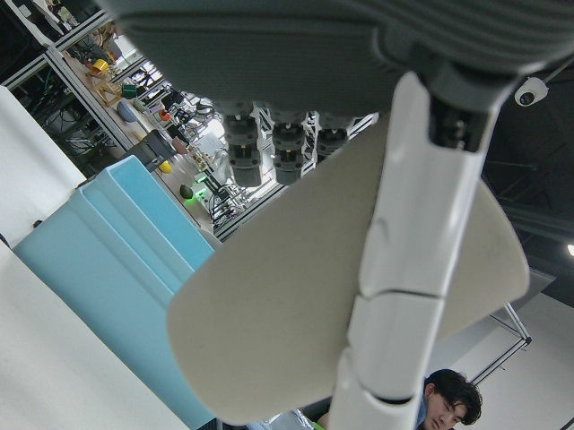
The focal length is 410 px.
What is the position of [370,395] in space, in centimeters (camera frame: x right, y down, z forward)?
(1.7, 3.9, 8.8)

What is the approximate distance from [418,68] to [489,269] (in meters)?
0.054

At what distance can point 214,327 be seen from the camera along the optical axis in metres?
0.113

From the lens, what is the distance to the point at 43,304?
1.306 ft

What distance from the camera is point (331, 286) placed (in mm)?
105

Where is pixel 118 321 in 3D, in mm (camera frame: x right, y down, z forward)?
(-184, 118, 451)

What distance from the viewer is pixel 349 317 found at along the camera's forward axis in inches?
4.16

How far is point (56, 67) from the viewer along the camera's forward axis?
1868 mm

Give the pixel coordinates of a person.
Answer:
(448, 403)

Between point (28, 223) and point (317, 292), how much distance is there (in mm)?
683

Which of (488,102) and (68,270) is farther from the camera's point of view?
(68,270)

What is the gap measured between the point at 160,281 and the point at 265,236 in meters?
0.375

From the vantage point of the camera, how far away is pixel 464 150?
7.4cm

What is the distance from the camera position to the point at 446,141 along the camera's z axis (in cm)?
7.3

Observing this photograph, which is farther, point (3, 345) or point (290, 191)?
point (3, 345)

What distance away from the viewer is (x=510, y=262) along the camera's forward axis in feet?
0.329

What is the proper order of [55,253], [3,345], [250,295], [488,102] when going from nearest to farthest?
[488,102], [250,295], [3,345], [55,253]

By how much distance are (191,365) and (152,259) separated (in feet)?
1.165
